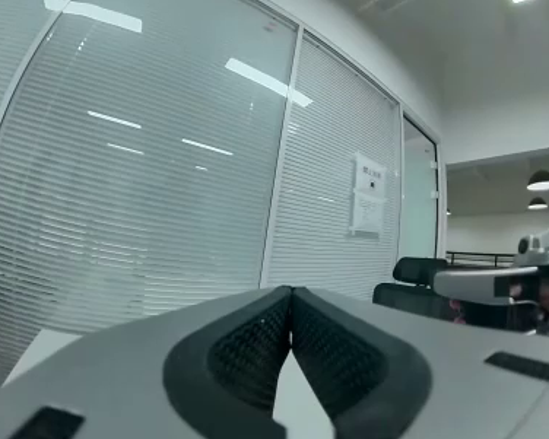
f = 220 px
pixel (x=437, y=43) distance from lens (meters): 1.562
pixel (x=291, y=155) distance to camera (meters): 0.975
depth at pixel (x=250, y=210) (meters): 0.886
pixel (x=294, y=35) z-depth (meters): 0.953
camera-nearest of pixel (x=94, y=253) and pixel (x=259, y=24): pixel (x=94, y=253)
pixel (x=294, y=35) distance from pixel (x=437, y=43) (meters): 2.002
